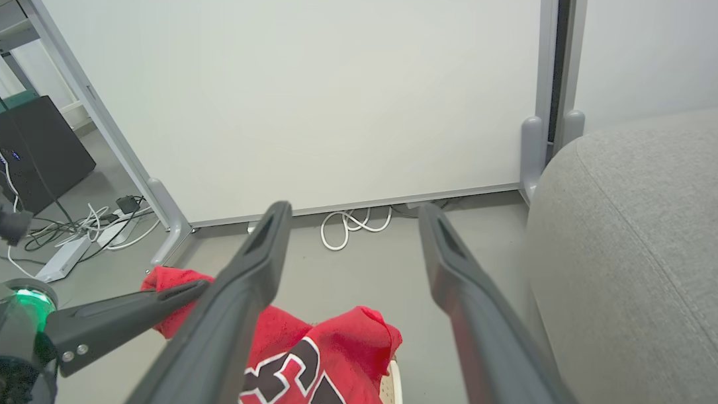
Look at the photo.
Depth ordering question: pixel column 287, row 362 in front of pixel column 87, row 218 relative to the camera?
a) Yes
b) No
a
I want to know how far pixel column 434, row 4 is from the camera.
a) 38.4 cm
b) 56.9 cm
b
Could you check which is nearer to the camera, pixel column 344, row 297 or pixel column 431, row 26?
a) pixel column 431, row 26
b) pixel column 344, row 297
a
